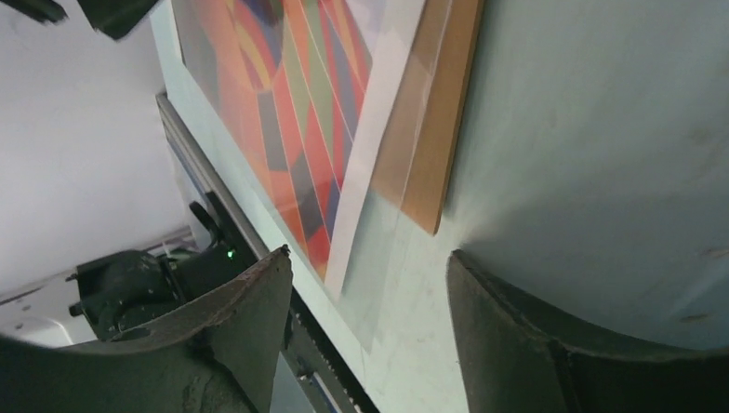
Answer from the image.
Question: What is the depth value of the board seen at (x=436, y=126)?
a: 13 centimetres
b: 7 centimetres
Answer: a: 13 centimetres

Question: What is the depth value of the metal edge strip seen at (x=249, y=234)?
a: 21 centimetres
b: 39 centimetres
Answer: b: 39 centimetres

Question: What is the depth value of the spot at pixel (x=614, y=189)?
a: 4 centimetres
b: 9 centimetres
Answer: b: 9 centimetres

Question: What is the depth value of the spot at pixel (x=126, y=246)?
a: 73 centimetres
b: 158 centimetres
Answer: a: 73 centimetres

